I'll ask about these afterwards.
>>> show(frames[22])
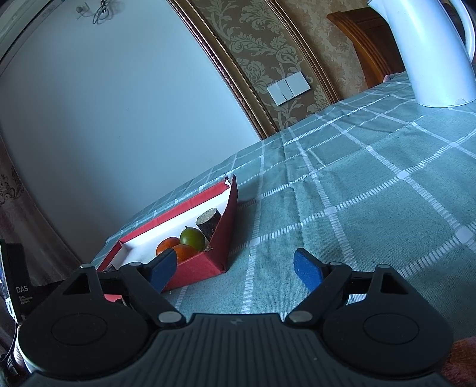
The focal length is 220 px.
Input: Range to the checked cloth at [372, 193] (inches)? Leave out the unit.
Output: 7.6
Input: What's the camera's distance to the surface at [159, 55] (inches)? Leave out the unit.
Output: 30.5
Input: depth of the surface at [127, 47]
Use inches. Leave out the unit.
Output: 29.2
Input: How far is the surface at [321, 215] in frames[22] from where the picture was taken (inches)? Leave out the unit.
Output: 8.3
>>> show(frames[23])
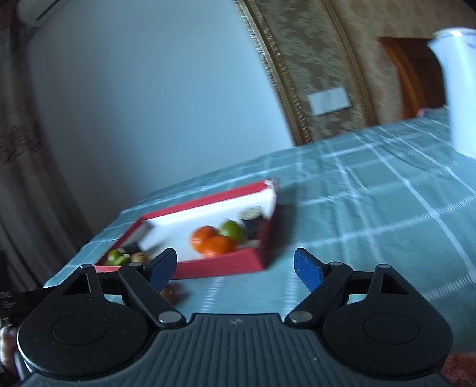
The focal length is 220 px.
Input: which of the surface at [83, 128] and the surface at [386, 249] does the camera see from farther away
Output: surface at [83, 128]
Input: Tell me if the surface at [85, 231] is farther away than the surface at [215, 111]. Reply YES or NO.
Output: YES
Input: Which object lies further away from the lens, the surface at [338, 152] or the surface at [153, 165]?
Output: surface at [153, 165]
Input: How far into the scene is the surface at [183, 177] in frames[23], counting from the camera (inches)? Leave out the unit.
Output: 39.5
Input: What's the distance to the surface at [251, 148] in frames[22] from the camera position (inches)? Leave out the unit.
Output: 25.2
